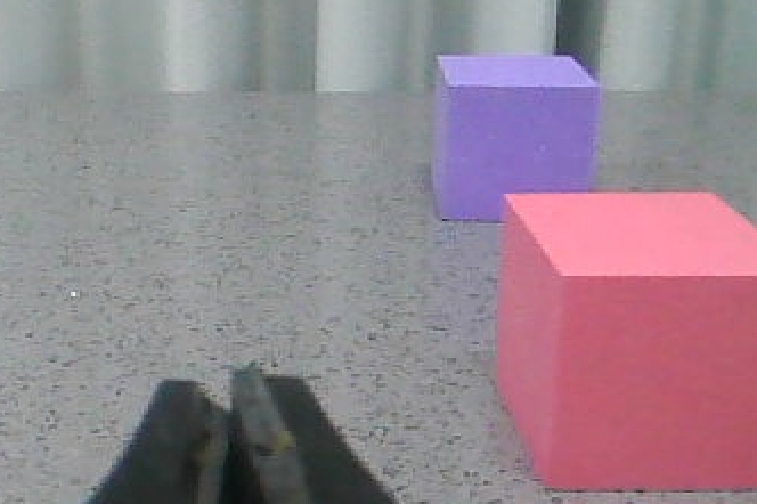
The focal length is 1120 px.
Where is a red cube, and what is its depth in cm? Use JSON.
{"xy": [650, 311], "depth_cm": 27.5}
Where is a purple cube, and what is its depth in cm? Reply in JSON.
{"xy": [514, 112], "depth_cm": 46.1}
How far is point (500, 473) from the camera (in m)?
0.299
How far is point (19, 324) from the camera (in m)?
0.388
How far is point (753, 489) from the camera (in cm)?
29.1
